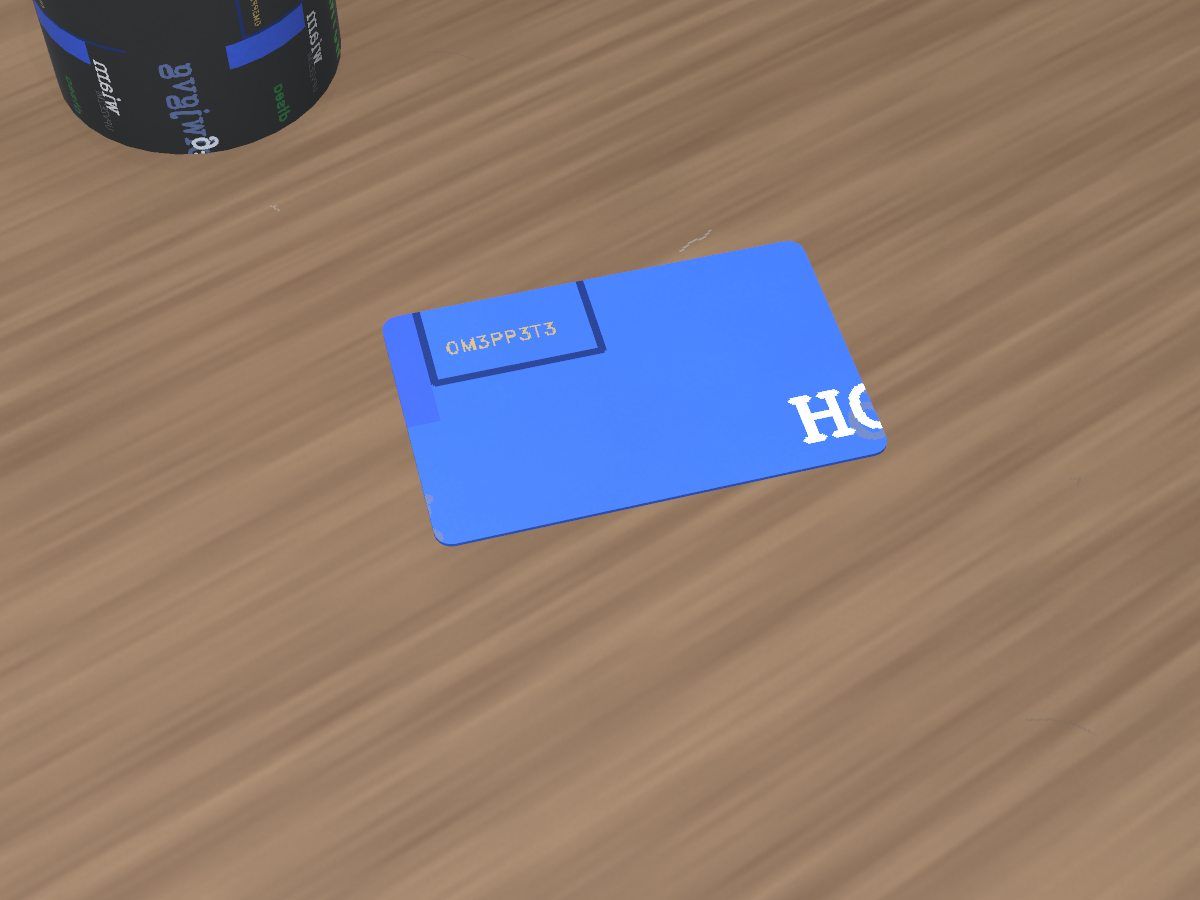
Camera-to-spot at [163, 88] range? 356 mm
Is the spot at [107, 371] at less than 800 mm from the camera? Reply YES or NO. YES
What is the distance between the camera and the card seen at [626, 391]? 344 mm
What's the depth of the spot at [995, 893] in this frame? 289 mm
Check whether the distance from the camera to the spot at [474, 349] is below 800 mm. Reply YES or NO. YES
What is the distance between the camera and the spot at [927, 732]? 305 mm
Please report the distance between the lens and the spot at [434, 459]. 335 mm
